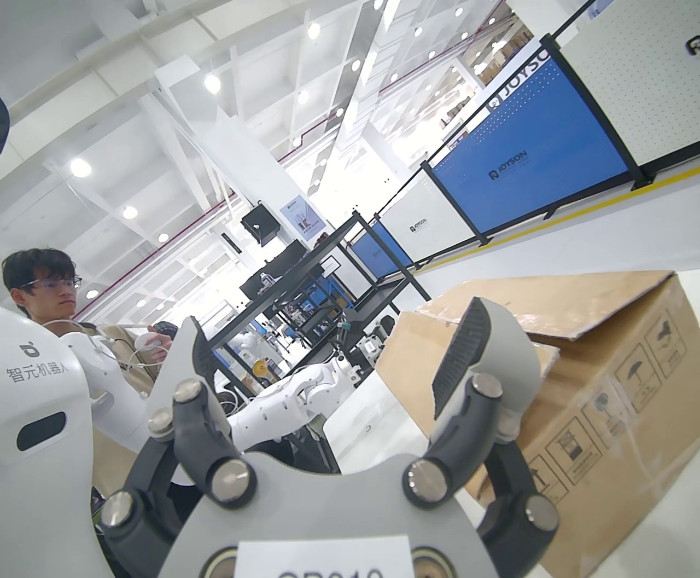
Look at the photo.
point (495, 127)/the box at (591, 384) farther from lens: Point (495, 127)
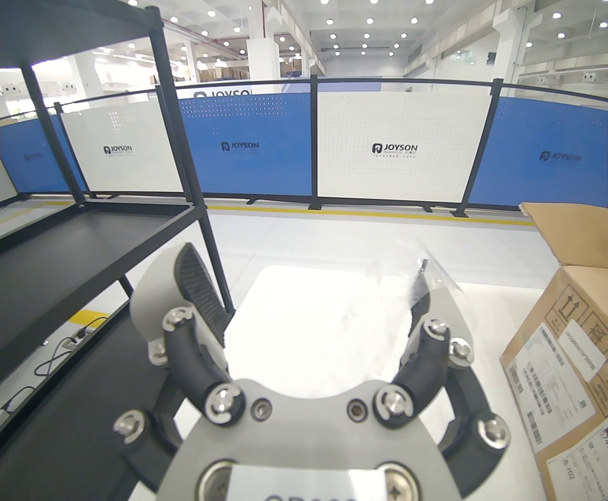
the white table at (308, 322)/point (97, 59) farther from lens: Point (97, 59)
